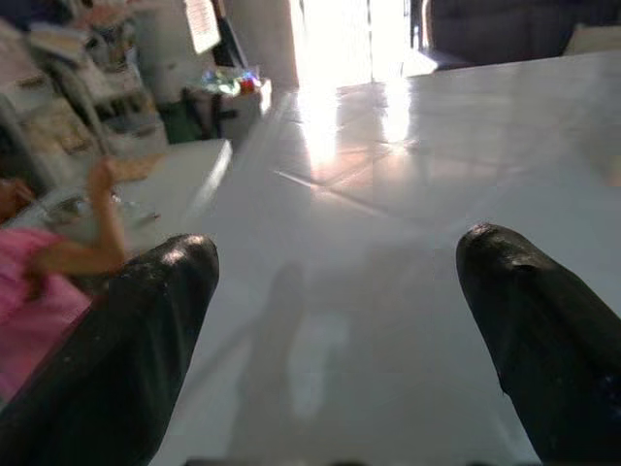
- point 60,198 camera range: 1129 mm
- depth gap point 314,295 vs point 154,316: 141 mm
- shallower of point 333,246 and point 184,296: point 184,296
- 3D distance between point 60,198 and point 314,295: 1181 mm
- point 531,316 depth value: 71 mm
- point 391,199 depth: 295 mm
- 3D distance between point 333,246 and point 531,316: 181 mm
